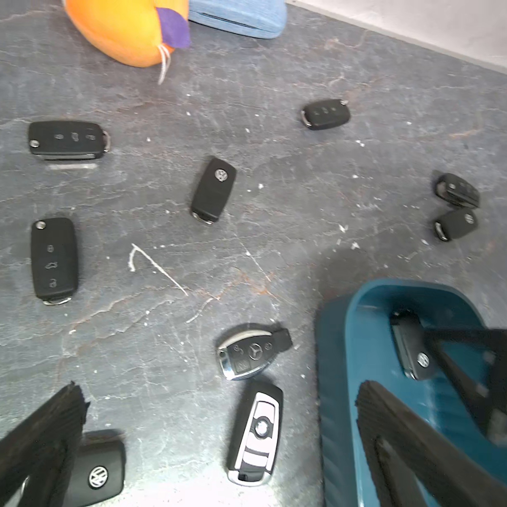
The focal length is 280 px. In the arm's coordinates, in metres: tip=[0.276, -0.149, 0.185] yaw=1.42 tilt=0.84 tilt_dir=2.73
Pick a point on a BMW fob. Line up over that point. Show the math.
BMW fob: pixel (257, 432)
Going straight down, the gripper lands at: (167, 369)
Offset right in the picture ≈ 0.077 m
Offset up in the picture ≈ -0.047 m
Picture right, in the arm's axes = (cos(yaw), sin(yaw)) = (cos(1.42), sin(1.42)) = (0.150, 0.989)
Picture up, in the arm's axes = (-sin(yaw), cos(yaw)) = (-0.989, 0.150)
Move = offset right · picture right + offset up · picture up = 0.077 · (0.150, 0.989) + (-0.047) · (-0.989, 0.150) = (0.058, 0.069) m
Target = tip + move = (0.276, -0.149) + (0.058, 0.069) = (0.334, -0.080) m
Length of the move = √(0.058² + 0.069²) = 0.090 m
Lined up to begin with (within 0.02 m)? 0.090 ≥ 0.02, so no
